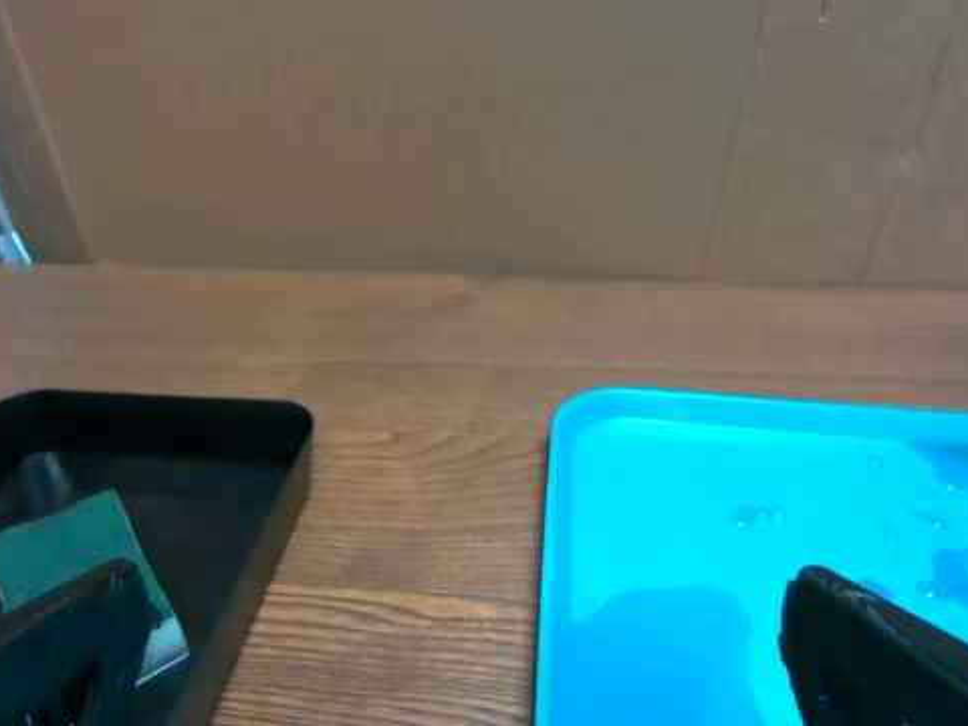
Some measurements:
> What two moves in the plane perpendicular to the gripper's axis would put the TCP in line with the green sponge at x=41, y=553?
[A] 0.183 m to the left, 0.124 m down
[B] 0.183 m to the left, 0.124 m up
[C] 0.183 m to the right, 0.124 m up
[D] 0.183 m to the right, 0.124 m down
A
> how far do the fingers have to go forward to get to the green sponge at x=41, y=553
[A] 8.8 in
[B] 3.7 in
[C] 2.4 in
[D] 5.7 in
D
